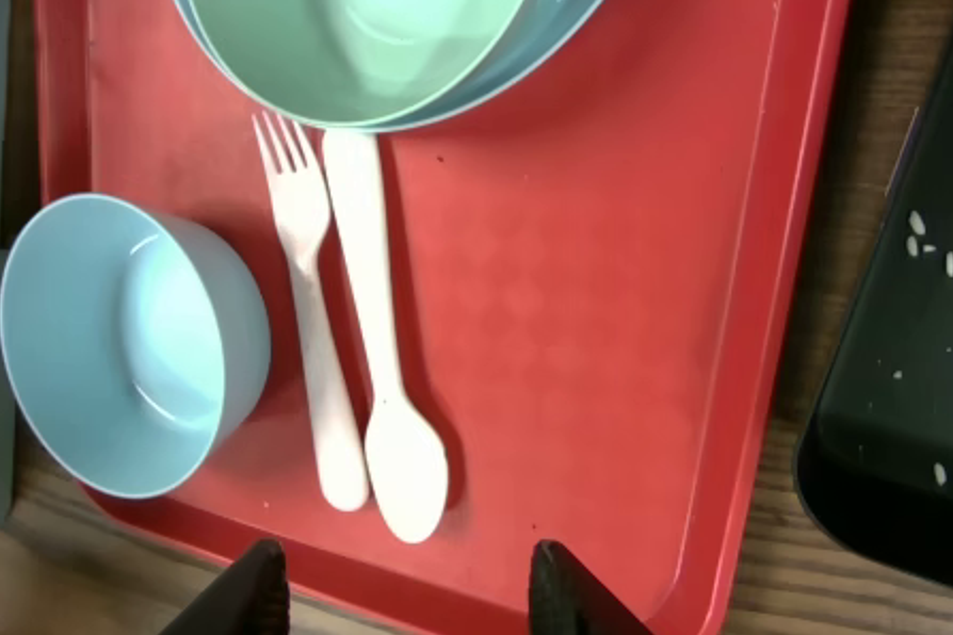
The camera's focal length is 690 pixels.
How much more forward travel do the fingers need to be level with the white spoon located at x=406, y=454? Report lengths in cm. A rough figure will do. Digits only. 14
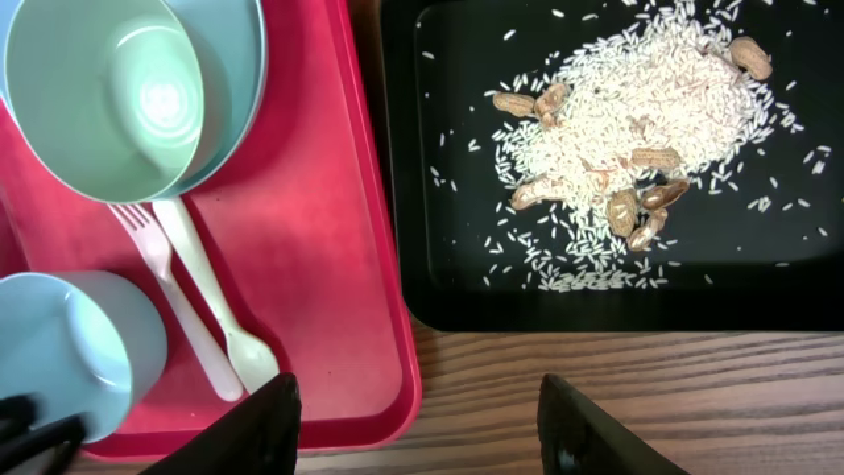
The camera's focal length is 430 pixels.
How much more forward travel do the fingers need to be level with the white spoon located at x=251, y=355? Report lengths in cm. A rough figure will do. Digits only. 16
